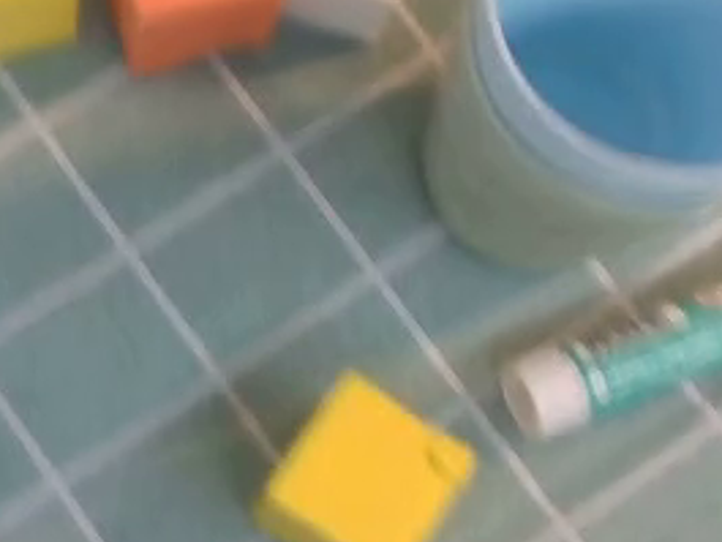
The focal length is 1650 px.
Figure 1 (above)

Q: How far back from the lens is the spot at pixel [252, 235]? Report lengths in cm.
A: 41.6cm
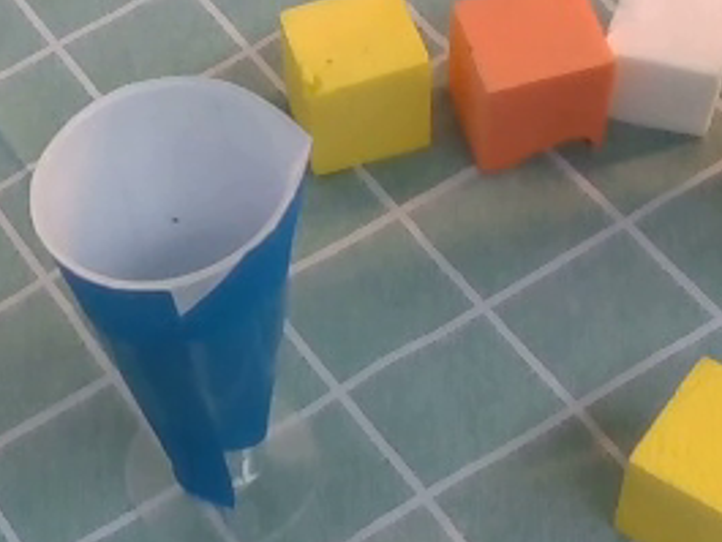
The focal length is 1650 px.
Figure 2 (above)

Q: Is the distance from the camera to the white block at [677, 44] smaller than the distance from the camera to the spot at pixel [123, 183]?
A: No
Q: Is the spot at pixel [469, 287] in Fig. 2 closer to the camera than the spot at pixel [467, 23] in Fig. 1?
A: No
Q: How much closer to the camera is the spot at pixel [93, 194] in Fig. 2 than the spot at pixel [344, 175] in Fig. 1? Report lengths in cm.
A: 7.0cm
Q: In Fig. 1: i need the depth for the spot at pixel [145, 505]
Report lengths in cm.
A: 39.2cm
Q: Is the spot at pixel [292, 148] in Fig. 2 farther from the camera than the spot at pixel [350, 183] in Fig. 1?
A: No
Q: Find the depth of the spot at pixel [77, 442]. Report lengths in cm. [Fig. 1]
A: 39.3cm
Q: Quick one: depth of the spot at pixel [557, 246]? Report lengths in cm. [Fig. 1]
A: 39.1cm
